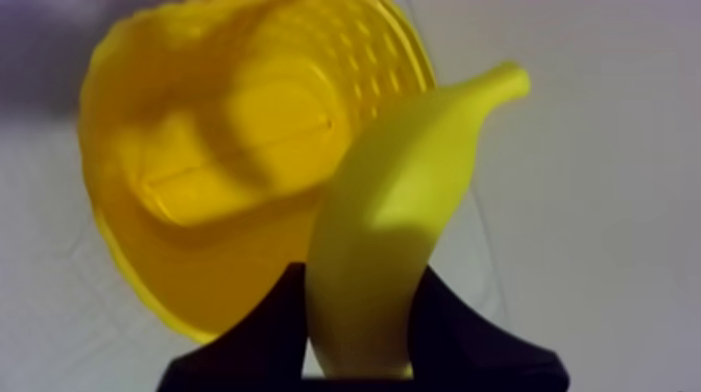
From the camera, the point at [634, 88] is more distant than the point at [50, 124] by 53 millimeters.
The depth of the point at [114, 204] is 214 millimeters.
The z-distance from the camera to the yellow basket at [209, 147] is 300 millimeters.
In this image, the depth of the point at [335, 141] is roughly 353 millimeters.
The camera is separated from the point at [97, 115] by 179 millimeters.
The point at [558, 339] sits 523 millimeters from the camera.
Looking through the camera, the point at [373, 100] is about 318 millimeters away.
